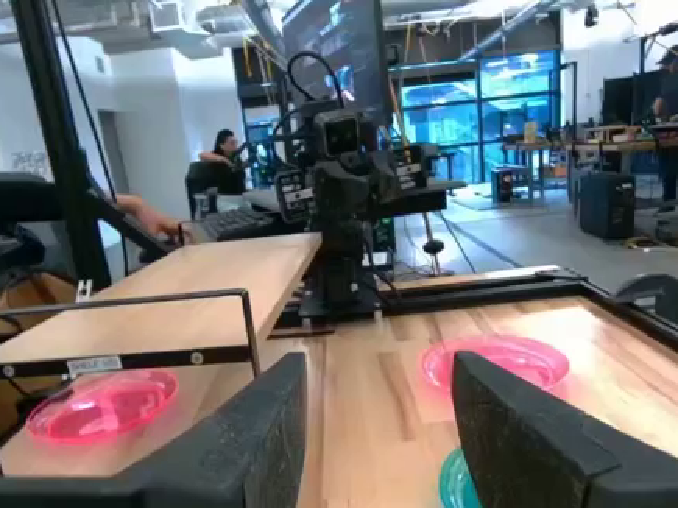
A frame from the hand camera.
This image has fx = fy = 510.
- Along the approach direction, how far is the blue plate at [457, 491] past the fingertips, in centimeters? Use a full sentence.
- Only counting the approach direction, the blue plate at [457, 491] is forward of the fingertip plane by 19.4 cm.
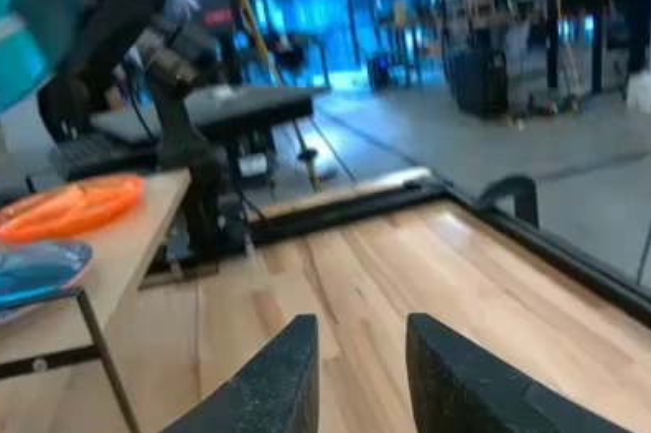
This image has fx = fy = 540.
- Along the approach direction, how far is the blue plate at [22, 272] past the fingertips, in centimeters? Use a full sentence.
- Only counting the approach direction, the blue plate at [22, 272] is forward of the fingertip plane by 26.7 cm.
